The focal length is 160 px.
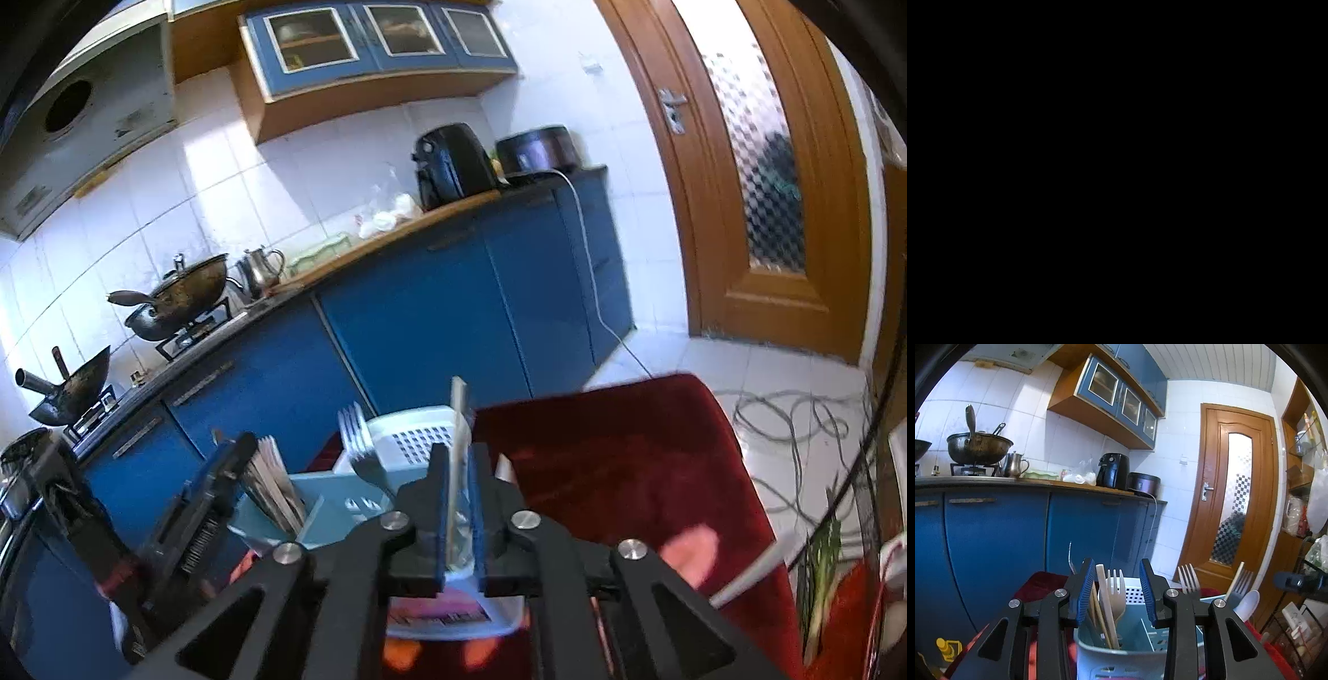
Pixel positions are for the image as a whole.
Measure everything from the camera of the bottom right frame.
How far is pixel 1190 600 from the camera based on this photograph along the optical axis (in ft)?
0.226

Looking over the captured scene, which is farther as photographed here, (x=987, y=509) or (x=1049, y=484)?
(x=1049, y=484)

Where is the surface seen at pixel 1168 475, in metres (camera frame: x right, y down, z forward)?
(0.505, -0.459, 1.520)

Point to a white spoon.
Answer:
[1248,604]

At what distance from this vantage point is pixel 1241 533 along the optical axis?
1155 millimetres

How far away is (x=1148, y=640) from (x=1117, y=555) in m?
0.923

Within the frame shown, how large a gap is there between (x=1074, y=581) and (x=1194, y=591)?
0.447ft

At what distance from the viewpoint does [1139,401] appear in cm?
113.0

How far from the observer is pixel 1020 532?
463mm

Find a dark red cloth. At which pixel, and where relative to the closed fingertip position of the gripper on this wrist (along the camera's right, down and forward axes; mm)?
(1038, 584), offset (-194, 122, 206)

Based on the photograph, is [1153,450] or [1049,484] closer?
[1049,484]

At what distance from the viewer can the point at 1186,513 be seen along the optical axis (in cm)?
145.0

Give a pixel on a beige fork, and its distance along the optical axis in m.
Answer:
[1117, 592], 0.139 m

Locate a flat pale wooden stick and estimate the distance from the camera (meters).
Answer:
[1101, 584], 0.119 meters

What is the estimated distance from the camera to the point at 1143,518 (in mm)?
1230

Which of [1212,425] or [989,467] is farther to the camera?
[1212,425]

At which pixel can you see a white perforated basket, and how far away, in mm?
(1134, 593), 283 mm

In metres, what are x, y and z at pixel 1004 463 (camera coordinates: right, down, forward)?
(-0.625, -0.312, 0.671)

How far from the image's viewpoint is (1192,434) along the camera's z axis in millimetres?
1326

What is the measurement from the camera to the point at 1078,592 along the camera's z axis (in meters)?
0.078

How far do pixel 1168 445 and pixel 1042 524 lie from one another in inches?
58.30

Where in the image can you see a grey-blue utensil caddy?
(1121, 662)
